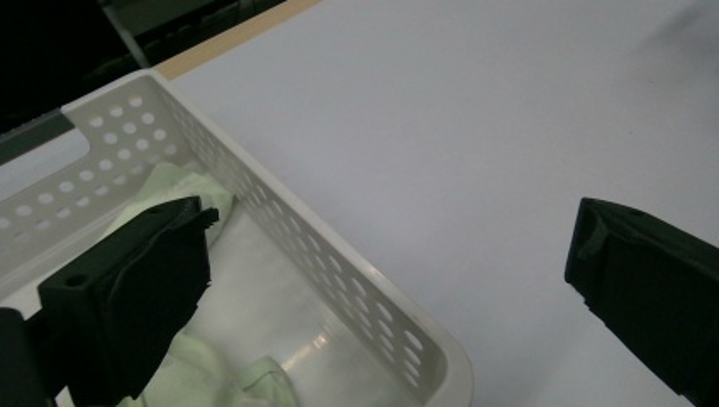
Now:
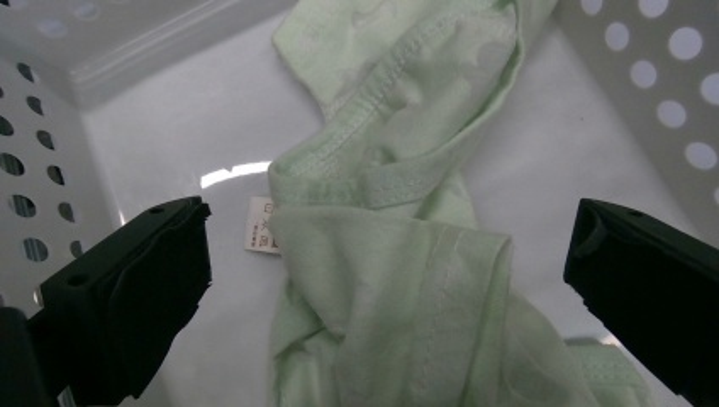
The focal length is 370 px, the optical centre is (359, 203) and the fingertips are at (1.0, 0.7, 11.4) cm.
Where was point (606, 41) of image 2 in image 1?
[270, 214]
